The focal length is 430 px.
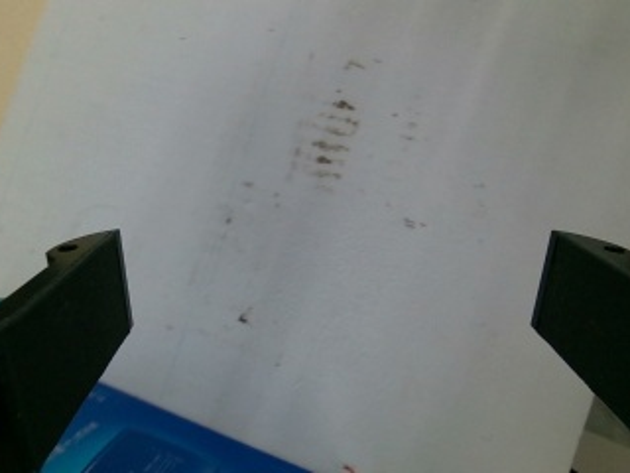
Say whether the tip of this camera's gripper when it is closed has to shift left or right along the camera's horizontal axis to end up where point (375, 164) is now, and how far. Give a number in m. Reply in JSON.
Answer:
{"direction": "right", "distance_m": 0.041}

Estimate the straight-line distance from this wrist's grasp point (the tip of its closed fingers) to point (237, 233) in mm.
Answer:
223

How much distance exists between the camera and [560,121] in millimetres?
327

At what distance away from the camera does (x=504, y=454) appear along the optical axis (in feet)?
1.028

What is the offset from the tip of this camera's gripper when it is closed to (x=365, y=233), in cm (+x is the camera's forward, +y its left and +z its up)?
(21.1, -3.4, 1.0)

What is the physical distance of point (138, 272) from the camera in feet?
1.073

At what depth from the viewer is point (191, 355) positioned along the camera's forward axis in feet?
1.056

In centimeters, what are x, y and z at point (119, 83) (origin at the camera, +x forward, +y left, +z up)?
(33.8, 15.9, 12.4)

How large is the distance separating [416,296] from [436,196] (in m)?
0.077

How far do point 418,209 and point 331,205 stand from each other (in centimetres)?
6.5

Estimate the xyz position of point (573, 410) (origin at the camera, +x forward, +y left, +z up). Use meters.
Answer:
(0.315, -0.186, -0.125)

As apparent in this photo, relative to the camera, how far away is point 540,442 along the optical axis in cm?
31.3

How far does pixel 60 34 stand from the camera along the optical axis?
34.2cm

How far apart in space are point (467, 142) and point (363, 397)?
0.205 metres

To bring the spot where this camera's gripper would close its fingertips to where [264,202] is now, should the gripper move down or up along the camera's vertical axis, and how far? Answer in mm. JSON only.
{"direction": "up", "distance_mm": 34}

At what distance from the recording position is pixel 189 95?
1.101ft

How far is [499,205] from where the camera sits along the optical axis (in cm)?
32.5

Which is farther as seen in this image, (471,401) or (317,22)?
(317,22)

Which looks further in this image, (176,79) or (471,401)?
(176,79)

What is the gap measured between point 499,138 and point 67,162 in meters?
0.338

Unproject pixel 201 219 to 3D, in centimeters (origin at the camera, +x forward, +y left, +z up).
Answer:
(32.9, 8.8, 1.3)

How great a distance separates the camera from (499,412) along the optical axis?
12.41 inches

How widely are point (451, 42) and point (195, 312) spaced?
0.938 ft

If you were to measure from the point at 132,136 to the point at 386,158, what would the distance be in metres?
0.201
